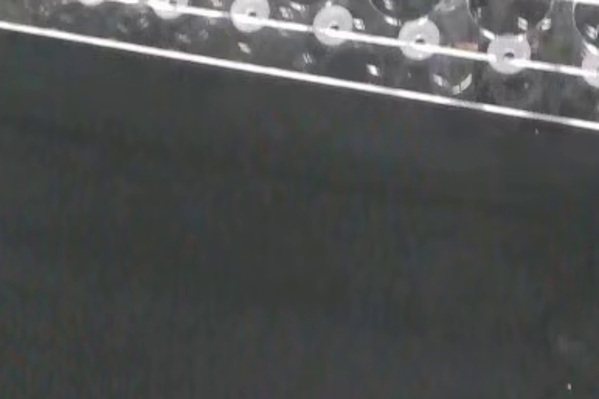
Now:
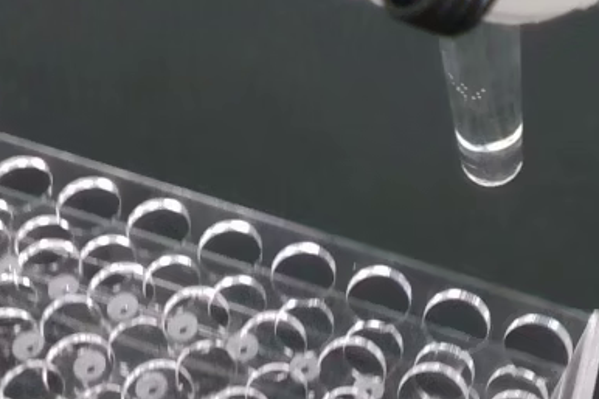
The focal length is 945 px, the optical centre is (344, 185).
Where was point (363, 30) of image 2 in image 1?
out of view
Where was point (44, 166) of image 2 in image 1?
out of view
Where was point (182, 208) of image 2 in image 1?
out of view
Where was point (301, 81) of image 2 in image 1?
out of view
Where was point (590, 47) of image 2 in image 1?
out of view
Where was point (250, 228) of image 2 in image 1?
out of view
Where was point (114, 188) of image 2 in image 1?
out of view
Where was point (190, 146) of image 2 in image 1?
out of view
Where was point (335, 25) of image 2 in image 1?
out of view
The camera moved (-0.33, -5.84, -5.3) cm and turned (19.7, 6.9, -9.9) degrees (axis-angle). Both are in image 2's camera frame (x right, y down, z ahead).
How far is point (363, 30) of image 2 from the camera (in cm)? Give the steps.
In image 1: out of view, so can't triangulate
Depth by eye ≈ 44.0 cm
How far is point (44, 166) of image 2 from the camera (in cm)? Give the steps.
In image 1: out of view, so can't triangulate
Depth by eye ≈ 30.7 cm
